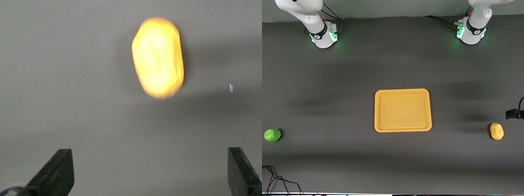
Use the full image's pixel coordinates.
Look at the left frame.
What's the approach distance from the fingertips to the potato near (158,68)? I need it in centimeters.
13.7 cm
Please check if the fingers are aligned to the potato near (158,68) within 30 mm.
no
